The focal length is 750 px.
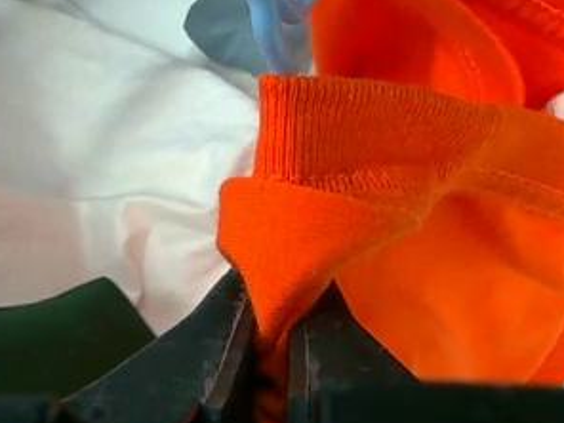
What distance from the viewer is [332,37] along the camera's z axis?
163 millimetres

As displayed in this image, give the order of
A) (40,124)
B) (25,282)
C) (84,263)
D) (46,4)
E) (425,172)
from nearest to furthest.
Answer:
(425,172), (25,282), (84,263), (40,124), (46,4)

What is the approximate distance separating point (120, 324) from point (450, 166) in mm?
315

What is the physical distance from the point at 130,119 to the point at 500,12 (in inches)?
14.40

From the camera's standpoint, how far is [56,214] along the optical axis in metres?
0.473

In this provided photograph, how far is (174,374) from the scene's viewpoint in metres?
0.088

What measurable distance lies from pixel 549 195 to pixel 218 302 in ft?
0.266

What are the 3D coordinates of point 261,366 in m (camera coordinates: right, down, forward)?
(-0.003, 0.022, 0.105)

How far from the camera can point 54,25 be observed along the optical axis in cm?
56.2

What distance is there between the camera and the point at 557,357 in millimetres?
406

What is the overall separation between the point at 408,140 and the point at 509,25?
82 millimetres

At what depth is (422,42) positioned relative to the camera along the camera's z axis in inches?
6.73

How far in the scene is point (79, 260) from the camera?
18.63 inches

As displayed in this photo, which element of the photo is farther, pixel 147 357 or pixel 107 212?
pixel 107 212

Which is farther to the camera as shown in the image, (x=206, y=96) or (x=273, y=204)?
(x=206, y=96)

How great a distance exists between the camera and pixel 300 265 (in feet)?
0.351

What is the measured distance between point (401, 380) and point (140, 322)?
1.163 feet

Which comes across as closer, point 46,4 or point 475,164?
point 475,164

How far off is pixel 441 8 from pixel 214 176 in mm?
312

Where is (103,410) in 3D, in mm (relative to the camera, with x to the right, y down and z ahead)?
(-18, 20, 75)

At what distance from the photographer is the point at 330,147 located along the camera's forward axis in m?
0.113

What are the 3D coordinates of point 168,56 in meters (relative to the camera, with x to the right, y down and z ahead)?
(-0.081, -0.112, 0.536)

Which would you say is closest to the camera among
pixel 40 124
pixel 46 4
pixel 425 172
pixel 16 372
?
pixel 425 172
